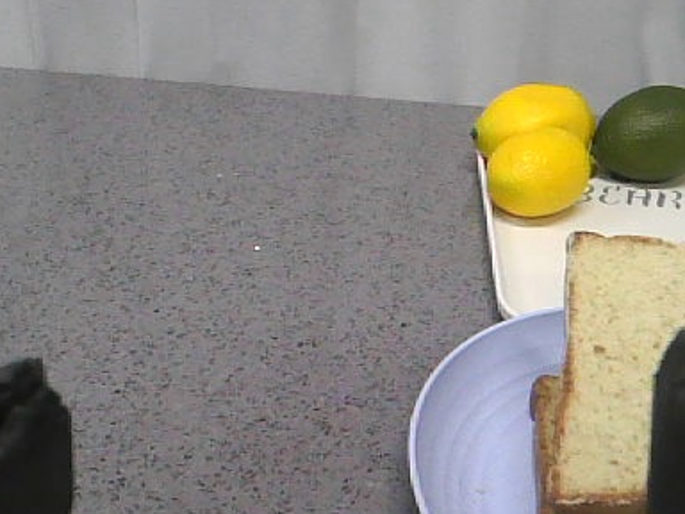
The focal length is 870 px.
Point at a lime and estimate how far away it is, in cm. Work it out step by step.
Pixel: (653, 136)
Opposite edges: (654, 86), (654, 181)
Size in the image = 181 - 86 = 95 px
True size ≈ 6.6 cm
Depth = focal length · true size / size in the image = 870 · 6.6 / 95 = 60.4 cm
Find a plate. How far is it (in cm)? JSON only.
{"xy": [471, 425], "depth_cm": 37.4}
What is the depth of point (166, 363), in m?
0.415
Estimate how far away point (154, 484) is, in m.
0.347
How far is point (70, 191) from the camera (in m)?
0.566
